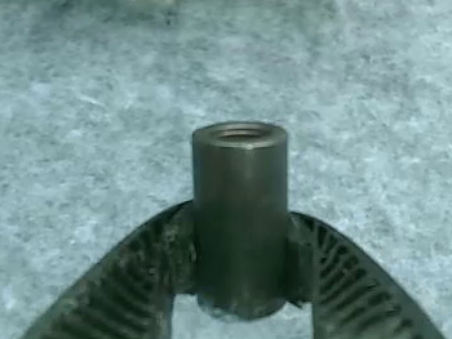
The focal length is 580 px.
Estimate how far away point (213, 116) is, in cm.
16.2
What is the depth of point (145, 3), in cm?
16.8
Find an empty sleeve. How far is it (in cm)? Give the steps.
Location: (240, 187)
Edges: (238, 123), (244, 319)
Apparent size = √((244 - 238)² + (319 - 123)²) = 196 px
Actual size ≈ 3.7 cm
Depth = focal length × actual size / apparent size = 580 × 3.7 / 196 = 10.9 cm
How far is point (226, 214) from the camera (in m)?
0.11
